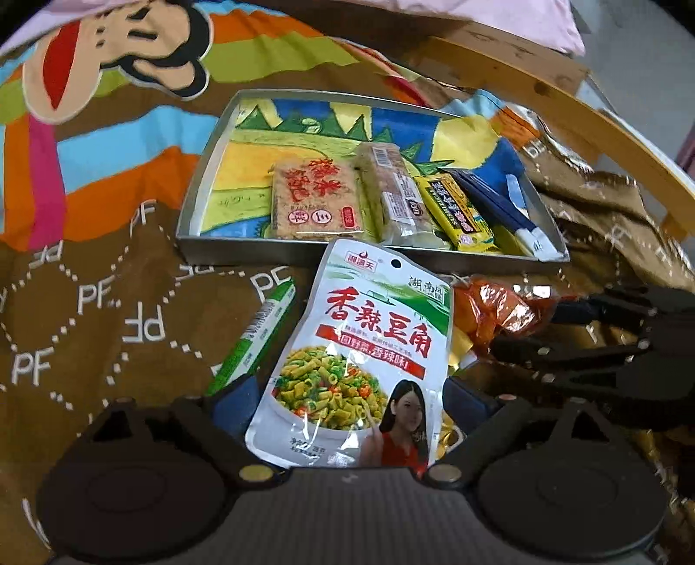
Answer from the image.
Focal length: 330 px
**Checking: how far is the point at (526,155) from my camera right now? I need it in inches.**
14.6 inches

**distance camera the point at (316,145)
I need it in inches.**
13.1 inches

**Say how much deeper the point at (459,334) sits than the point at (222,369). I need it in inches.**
1.9 inches

